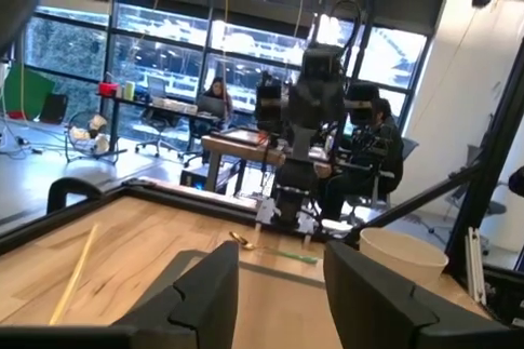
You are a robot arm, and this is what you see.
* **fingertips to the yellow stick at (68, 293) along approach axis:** 25.8 cm.
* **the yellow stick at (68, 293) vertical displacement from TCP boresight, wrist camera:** 19.6 cm down.
